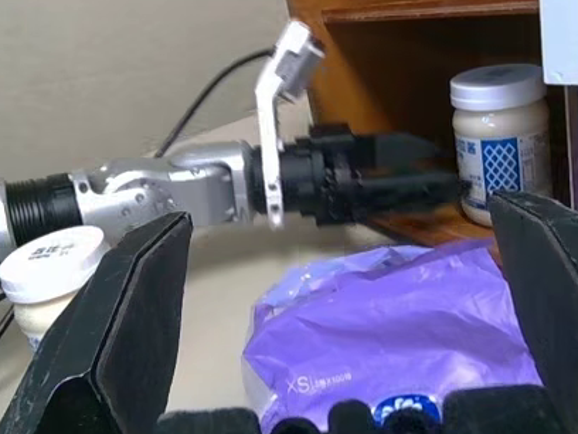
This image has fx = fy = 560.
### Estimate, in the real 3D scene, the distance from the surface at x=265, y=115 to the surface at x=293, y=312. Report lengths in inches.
Approximately 6in.

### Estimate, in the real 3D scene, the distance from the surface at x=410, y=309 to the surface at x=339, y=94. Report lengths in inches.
Approximately 10in.

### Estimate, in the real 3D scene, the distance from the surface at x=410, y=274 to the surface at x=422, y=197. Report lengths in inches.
Approximately 5in.

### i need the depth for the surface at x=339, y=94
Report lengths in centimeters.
About 41cm from the camera.

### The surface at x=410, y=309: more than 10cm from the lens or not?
yes

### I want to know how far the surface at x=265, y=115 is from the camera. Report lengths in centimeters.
Maybe 32cm.

